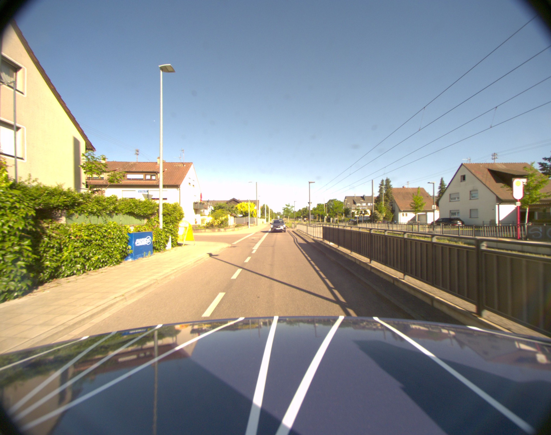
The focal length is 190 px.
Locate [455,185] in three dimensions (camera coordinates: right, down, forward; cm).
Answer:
(2845, -544, 3071)

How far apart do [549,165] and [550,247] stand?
74573 millimetres

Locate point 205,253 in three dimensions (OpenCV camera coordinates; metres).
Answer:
(-3.36, 1.62, 9.17)

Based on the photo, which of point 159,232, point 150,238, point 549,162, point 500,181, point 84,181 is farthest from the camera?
point 549,162

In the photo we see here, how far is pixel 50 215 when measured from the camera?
4891 mm

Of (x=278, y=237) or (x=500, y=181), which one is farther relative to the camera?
(x=500, y=181)

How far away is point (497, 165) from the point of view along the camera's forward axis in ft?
94.5

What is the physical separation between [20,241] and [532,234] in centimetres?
2013

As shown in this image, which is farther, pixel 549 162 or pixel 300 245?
pixel 549 162

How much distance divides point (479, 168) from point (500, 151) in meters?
4.80

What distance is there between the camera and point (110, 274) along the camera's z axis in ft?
19.0

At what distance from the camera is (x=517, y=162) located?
1153 inches

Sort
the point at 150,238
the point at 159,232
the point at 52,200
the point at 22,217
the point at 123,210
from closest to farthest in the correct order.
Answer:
the point at 22,217
the point at 52,200
the point at 123,210
the point at 150,238
the point at 159,232

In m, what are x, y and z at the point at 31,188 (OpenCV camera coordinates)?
(-5.31, -0.68, 4.19)

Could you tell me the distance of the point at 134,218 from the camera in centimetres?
749

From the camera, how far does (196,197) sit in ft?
113

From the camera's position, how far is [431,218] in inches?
1653

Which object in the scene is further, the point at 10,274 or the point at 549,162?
the point at 549,162

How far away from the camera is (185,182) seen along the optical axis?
96.7 feet

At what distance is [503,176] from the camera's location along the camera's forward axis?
26383mm

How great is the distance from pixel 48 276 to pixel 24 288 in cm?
45

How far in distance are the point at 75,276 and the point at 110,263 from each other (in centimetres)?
105

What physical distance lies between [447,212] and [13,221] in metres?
44.0
